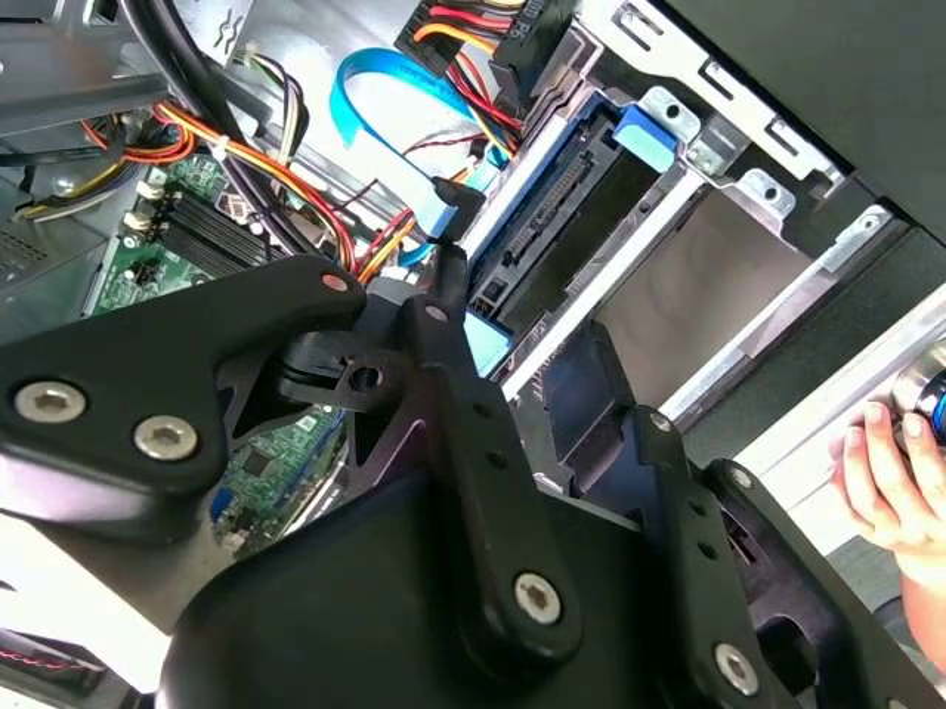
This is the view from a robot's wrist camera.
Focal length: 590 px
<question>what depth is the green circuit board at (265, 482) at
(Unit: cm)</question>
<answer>About 41.2 centimetres</answer>
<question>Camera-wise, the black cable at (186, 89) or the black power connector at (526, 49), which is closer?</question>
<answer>The black power connector</answer>
